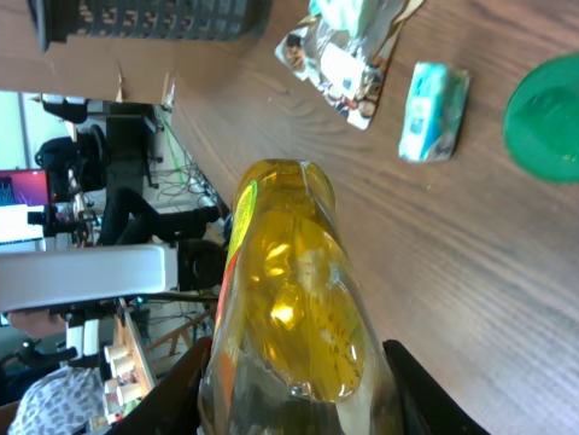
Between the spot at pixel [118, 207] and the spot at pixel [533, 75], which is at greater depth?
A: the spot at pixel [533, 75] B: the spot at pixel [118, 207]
B

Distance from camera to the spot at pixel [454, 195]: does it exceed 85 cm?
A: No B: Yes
A

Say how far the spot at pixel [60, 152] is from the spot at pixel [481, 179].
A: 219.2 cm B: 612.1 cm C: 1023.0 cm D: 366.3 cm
D

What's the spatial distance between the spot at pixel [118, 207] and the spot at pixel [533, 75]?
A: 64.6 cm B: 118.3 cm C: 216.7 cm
C

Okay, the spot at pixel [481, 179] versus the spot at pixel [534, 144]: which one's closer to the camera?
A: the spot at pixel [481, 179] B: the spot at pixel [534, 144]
B

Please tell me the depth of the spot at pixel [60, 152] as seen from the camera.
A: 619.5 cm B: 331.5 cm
B

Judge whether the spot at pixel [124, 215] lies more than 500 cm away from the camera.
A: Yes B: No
B

